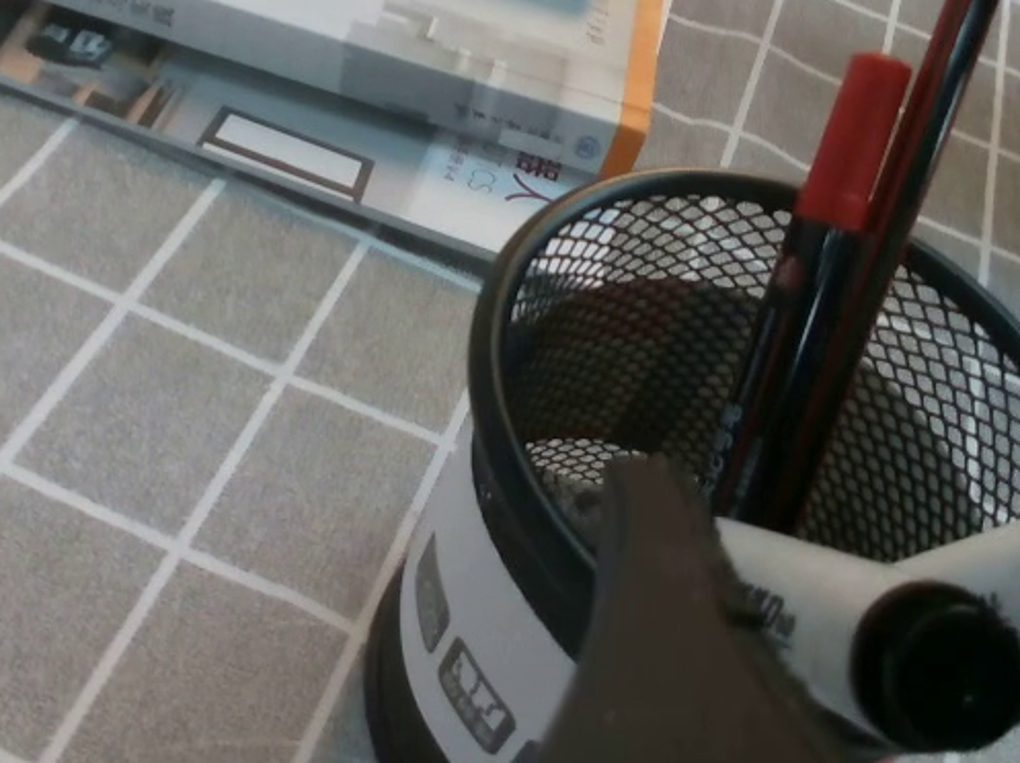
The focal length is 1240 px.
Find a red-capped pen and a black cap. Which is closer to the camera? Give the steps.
Red-capped pen: at (852, 148), depth ≈ 18.3 cm
Black cap: at (940, 667), depth ≈ 11.5 cm
Compare the depths: 11.5 < 18.3
Closer to the camera: black cap
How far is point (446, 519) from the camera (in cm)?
18.7
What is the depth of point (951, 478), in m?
0.197
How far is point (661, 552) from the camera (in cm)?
9.3
